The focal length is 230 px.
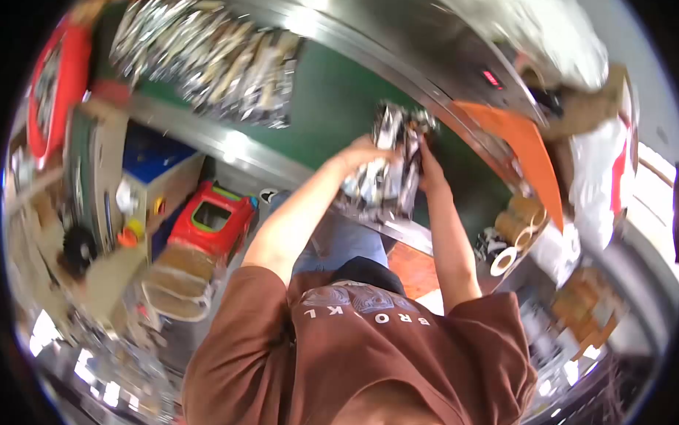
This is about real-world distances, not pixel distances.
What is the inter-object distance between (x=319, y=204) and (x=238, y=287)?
0.195 meters

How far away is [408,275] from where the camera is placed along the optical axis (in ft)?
2.597

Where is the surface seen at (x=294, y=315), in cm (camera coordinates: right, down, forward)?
(-5.2, 11.7, 23.3)

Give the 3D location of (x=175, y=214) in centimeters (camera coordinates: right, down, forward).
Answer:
(-78.8, 1.0, 87.6)

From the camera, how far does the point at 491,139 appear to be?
0.556m

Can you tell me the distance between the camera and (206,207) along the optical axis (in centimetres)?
130.5

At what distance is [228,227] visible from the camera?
1.015 meters

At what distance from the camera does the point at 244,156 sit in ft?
1.796

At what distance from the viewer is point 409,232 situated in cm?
70.7

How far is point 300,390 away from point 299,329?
7.2 cm

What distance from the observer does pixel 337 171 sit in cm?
39.3

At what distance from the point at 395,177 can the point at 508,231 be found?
55.8 cm

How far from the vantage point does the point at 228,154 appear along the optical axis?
0.535 m

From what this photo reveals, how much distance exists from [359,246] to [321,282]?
19.7cm

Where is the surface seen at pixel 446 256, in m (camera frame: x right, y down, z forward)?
(0.205, 0.085, 0.391)

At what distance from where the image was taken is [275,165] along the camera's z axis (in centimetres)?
58.5
